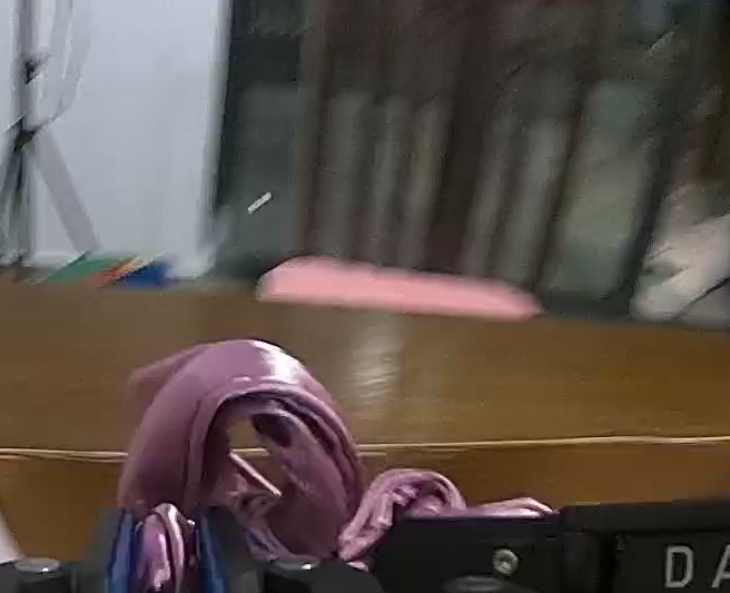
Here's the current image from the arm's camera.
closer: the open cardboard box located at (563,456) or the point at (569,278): The open cardboard box located at (563,456)
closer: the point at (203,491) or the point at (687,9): The point at (203,491)
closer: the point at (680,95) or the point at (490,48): The point at (490,48)
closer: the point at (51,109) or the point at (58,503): The point at (58,503)
